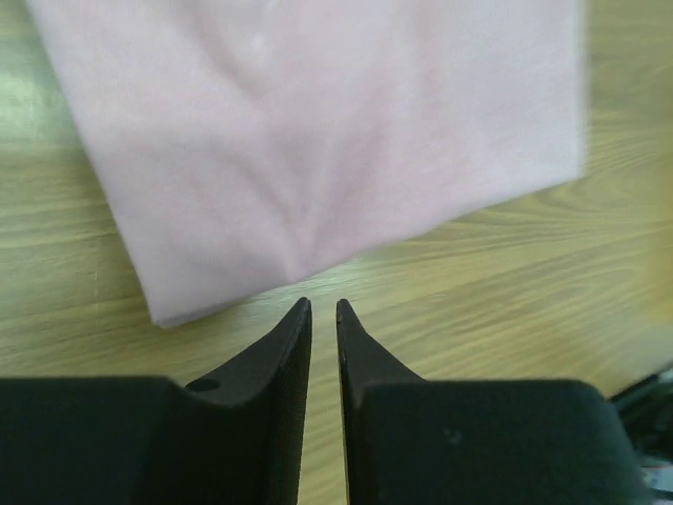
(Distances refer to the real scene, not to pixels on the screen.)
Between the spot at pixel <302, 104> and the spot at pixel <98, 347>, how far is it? 120 mm
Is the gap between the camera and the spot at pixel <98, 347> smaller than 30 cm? yep
